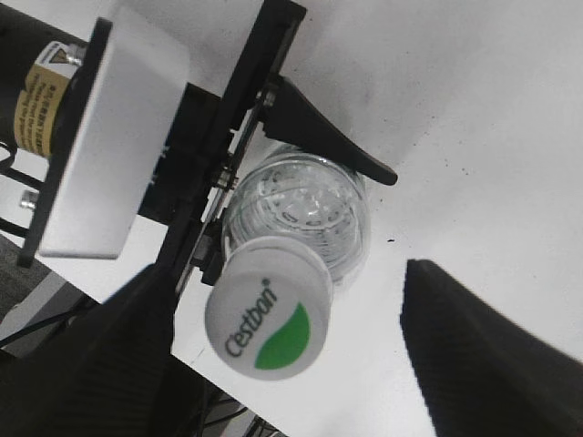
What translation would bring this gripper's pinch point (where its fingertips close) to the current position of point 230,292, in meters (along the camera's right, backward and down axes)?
(-0.014, 0.014, -0.004)

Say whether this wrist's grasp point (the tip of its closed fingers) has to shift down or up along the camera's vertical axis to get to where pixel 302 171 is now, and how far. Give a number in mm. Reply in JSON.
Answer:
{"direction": "up", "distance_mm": 37}

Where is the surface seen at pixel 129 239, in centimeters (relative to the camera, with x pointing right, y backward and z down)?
(-11.3, -31.0, 2.6)

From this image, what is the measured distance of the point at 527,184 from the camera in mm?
262

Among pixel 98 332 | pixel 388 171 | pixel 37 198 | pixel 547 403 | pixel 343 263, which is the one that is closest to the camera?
pixel 547 403

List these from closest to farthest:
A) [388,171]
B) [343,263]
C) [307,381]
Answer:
[343,263] → [388,171] → [307,381]

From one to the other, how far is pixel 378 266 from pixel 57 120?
19.9 cm

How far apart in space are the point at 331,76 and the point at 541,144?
126 mm

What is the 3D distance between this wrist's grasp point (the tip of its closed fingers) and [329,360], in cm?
20.8

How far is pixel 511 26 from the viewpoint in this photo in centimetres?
24.4

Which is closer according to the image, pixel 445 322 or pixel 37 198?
pixel 445 322

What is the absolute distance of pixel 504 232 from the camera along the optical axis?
10.65 inches

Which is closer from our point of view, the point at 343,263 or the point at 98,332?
the point at 98,332

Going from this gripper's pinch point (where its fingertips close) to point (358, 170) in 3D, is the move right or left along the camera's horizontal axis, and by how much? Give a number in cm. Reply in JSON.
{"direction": "right", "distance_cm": 3.1}

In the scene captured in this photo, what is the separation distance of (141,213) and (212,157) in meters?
0.043

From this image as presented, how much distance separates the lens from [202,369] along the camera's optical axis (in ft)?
1.068

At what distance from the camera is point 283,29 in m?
0.192

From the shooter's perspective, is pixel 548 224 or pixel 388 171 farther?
pixel 548 224

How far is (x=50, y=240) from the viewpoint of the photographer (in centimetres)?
12.6

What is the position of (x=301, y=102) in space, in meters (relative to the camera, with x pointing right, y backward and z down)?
(0.003, -0.192, -0.043)

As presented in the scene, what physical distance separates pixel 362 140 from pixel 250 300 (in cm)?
18.3

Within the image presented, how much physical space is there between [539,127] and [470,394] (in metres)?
0.215

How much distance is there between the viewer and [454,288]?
0.101m

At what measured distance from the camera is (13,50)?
0.588ft

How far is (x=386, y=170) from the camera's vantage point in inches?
8.29

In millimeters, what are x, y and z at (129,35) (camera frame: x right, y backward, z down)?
(-42, -116, -43)
